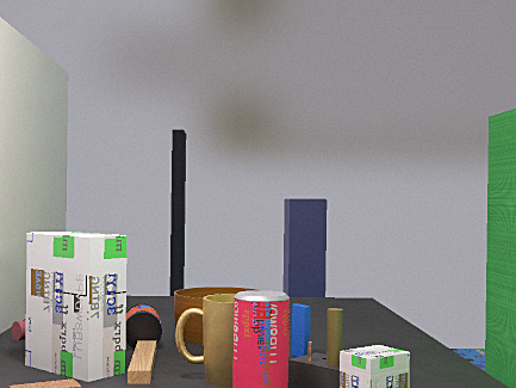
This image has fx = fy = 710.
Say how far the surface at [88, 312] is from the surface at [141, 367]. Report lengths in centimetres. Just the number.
9.9
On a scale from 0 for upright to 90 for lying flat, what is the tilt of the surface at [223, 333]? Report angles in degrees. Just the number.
2
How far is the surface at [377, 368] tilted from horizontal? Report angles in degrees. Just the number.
90
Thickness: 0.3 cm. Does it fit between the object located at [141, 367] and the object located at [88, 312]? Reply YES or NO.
YES
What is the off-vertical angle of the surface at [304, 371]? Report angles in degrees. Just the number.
0
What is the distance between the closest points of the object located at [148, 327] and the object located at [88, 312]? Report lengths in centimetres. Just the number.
9.1
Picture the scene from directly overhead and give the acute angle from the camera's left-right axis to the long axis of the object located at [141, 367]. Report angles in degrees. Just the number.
84
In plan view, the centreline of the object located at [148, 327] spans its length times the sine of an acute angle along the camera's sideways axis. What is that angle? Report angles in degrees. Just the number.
10
